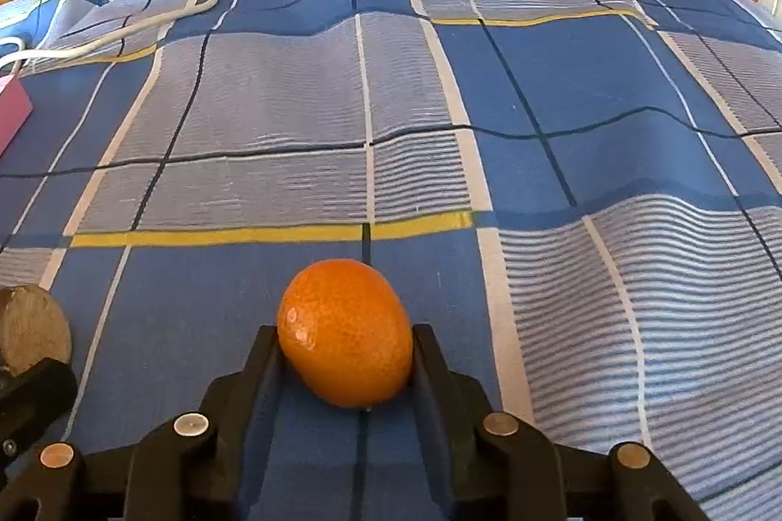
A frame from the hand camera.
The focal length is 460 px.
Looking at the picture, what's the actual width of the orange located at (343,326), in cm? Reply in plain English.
The span of the orange located at (343,326) from edge to edge is 3.0 cm.

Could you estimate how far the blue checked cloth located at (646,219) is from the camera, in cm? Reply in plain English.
The depth of the blue checked cloth located at (646,219) is 13.2 cm.

